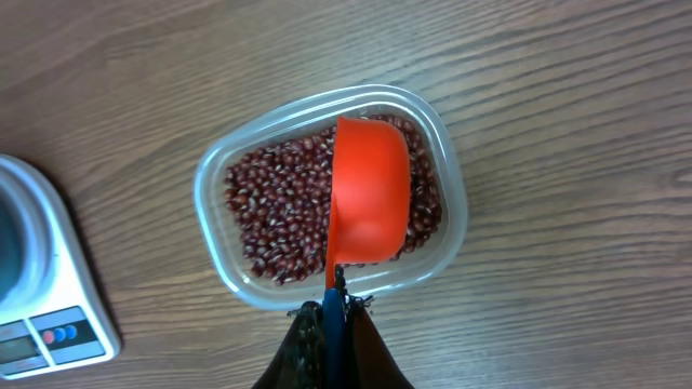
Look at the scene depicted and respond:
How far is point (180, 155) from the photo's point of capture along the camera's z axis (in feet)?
0.988

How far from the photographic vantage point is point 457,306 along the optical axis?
26.8 cm

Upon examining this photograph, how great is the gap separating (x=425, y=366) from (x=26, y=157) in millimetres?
416

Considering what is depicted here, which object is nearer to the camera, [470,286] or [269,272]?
[269,272]

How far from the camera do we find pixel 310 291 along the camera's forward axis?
0.218m

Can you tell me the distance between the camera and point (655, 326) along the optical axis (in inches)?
9.48

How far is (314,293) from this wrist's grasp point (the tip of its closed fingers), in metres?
0.125

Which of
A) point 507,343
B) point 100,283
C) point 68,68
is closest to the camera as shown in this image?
point 507,343

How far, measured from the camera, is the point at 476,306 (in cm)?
26.5

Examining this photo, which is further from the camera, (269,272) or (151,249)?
(151,249)

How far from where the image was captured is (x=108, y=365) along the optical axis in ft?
1.153

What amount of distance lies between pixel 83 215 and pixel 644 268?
1.523ft

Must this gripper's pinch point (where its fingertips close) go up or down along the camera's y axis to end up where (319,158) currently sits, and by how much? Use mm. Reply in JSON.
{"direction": "up", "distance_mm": 58}

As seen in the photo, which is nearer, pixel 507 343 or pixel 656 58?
pixel 656 58

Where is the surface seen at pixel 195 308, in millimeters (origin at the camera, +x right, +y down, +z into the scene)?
(-135, 106, 320)

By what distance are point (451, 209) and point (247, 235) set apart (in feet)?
0.439

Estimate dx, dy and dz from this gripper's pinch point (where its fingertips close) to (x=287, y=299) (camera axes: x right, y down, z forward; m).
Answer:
(-0.035, 0.032, 0.123)

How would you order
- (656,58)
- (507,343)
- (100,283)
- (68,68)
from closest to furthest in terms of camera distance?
1. (656,58)
2. (507,343)
3. (68,68)
4. (100,283)

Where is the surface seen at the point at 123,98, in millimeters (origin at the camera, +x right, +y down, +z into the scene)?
(-192, -83, 305)

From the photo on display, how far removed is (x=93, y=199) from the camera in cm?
32.7

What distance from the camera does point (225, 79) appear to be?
283 millimetres

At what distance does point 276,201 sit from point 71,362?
291 millimetres

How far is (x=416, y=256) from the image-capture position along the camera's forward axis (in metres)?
0.212

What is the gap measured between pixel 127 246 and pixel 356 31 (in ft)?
0.918

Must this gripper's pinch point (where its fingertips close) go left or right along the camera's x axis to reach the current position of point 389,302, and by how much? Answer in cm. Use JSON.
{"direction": "right", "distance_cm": 3.7}

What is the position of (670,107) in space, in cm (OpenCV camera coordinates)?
(20.9, -5.5, 22.2)

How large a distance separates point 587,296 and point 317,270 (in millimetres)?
193
